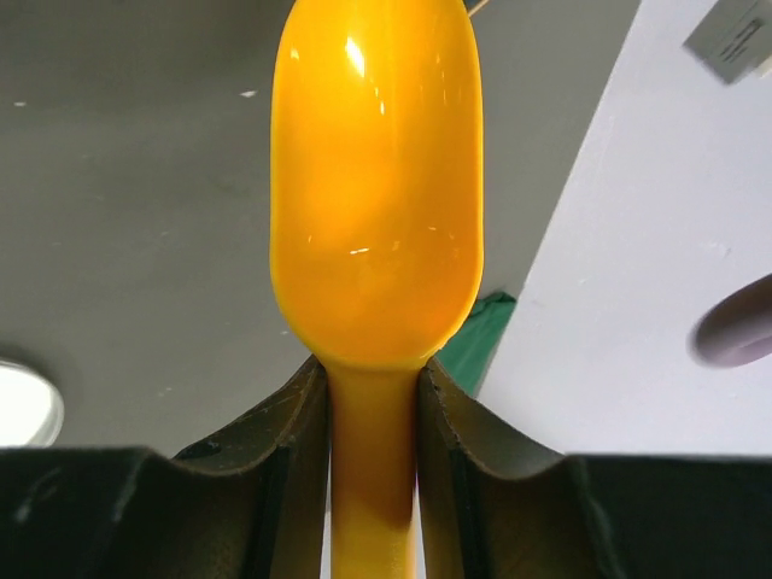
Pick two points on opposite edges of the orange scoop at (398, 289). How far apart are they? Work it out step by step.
Actual size ≈ 5.1 cm
Edge pixels: (275, 289), (477, 289)
Size in the image = 477 - 275 = 202 px
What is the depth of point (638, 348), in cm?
54.9
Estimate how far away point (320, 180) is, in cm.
11.0
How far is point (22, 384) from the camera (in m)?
0.217
